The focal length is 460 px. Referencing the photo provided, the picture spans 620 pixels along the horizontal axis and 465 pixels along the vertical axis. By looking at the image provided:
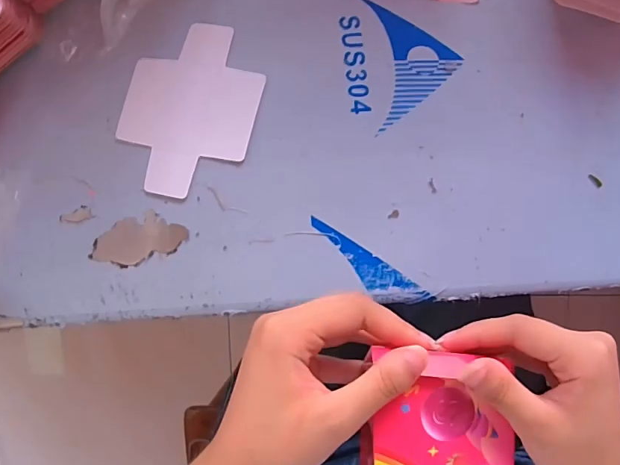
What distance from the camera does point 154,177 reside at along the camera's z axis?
0.298m

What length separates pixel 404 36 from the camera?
0.966 ft

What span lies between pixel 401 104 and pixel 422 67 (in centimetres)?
3.2

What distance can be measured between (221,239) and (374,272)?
10.1 centimetres

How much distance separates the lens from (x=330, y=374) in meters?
0.240

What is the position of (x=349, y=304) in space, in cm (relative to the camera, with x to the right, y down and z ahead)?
(1.8, 3.2, 20.3)

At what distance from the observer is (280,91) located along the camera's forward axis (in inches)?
11.70

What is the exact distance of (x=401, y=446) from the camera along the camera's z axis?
0.634 ft

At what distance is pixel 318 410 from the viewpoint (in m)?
0.180

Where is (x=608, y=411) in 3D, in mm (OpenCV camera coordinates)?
(136, 75, 163)

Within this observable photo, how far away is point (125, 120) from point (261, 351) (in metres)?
0.201

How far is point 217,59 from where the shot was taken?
0.978ft

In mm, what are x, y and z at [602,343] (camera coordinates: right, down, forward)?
(130, 44, 169)

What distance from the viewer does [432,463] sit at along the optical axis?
0.190 meters

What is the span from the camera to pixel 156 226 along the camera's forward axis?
0.980 ft
